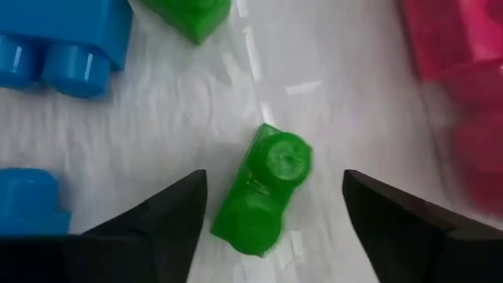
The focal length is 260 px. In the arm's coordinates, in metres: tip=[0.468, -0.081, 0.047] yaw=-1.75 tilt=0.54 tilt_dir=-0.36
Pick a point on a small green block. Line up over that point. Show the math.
Small green block: at (266, 189)
Where the gripper would land: (271, 184)
Gap right in the picture ≈ -0.002 m
Gap up in the picture ≈ -0.002 m
Picture right, in the arm's axes = (cos(yaw), sin(yaw)) = (cos(-1.75), sin(-1.75)) = (-0.178, -0.984)
Picture up, in the arm's axes = (-sin(yaw), cos(yaw)) = (0.984, -0.178)
Move = gap right × picture right + gap up × picture up = -0.002 × (-0.178, -0.984) + (-0.002) × (0.984, -0.178) = (-0.002, 0.002) m
Goal = tip + move = (0.468, -0.081) + (-0.002, 0.002) = (0.466, -0.079) m
Distance to move = √((-0.002)² + 0.002²) = 0.003 m
Lined up already (within 0.02 m)? 0.003 < 0.02, so yes
